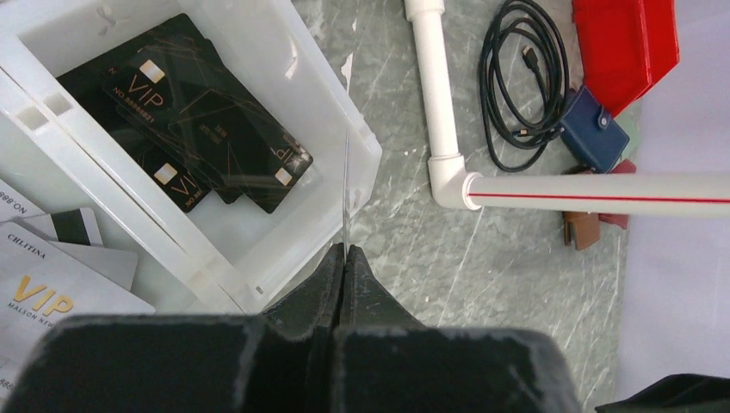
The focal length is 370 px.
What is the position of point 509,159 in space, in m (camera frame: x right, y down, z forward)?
(0.170, -0.058, 0.434)

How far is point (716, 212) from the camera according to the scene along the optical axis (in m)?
0.19

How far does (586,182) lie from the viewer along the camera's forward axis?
0.790 feet

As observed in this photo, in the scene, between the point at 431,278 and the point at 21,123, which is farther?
the point at 431,278

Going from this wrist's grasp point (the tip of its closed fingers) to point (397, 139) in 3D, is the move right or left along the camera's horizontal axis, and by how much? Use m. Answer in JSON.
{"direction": "right", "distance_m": 0.036}

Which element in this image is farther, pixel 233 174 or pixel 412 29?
pixel 412 29

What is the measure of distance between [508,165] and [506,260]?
0.11m

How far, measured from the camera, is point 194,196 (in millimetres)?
236

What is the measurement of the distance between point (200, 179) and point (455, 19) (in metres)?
0.29

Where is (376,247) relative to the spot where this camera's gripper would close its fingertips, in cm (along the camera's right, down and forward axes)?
(1.7, 1.7, 18.0)

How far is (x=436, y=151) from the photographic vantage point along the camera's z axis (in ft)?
1.11

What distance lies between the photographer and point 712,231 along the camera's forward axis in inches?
23.61

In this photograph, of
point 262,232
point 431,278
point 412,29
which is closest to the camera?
point 262,232

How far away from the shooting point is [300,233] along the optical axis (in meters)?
0.24

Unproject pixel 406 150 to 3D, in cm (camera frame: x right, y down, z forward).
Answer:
(3.9, -5.4, 34.3)

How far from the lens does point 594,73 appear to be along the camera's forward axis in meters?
0.51

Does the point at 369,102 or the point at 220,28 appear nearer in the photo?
the point at 220,28

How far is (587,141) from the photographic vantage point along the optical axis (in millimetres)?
478

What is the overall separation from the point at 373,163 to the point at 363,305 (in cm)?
15.6

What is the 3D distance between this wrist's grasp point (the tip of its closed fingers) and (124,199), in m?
0.10

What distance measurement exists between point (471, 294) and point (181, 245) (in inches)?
12.66

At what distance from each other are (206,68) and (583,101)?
18.04 inches

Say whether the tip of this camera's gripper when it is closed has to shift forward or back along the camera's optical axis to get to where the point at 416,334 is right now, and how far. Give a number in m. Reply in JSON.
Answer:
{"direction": "back", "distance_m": 0.116}

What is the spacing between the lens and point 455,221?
38.6 centimetres

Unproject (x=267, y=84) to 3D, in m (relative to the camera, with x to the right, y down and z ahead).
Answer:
(-0.063, -0.081, 0.243)

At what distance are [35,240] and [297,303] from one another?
0.18m

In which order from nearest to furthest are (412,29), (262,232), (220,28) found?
(220,28)
(262,232)
(412,29)
